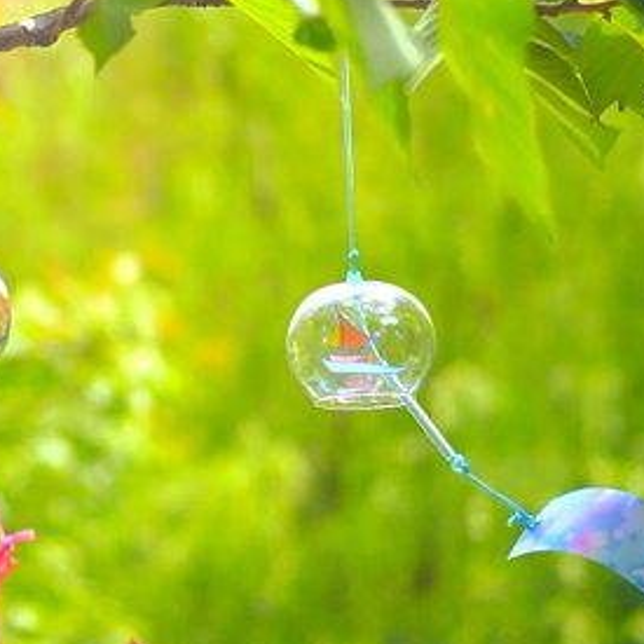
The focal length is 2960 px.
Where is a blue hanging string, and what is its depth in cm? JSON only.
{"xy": [359, 322], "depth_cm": 164.7}
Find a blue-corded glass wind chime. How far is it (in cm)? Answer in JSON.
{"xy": [389, 373], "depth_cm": 165.3}
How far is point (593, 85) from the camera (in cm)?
118.9
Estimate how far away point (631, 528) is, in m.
1.309
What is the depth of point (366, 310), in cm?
165.2
